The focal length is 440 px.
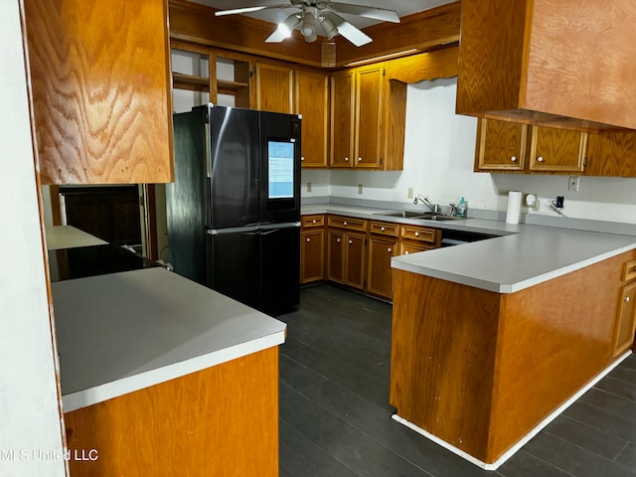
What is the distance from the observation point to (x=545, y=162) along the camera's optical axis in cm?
316

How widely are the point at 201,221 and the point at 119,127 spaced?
2.61m

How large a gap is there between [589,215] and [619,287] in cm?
70

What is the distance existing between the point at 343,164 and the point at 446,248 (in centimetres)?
255

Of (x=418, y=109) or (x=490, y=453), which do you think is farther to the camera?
(x=418, y=109)

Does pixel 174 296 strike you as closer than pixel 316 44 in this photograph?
Yes

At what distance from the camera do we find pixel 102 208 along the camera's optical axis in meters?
3.83

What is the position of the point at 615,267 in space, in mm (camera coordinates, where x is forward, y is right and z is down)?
(2680, 1833, 180)

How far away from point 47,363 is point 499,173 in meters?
3.52

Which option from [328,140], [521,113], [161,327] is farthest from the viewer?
[328,140]

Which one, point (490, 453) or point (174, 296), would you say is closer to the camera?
point (174, 296)

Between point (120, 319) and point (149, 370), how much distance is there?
36 centimetres

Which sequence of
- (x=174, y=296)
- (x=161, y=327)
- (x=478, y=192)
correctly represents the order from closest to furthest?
1. (x=161, y=327)
2. (x=174, y=296)
3. (x=478, y=192)

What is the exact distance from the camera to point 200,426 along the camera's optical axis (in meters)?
1.05

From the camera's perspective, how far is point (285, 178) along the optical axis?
3.68 metres

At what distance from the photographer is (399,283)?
217 centimetres

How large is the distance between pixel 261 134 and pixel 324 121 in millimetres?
1477

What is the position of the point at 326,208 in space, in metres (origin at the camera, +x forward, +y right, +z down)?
(4.79, 0.09, -0.33)

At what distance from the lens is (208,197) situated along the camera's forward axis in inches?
129

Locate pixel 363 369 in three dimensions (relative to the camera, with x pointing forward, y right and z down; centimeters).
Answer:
(284, 29, 85)

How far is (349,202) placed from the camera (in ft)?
17.0

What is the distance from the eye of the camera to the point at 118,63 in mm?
809

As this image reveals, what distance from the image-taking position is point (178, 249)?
376cm
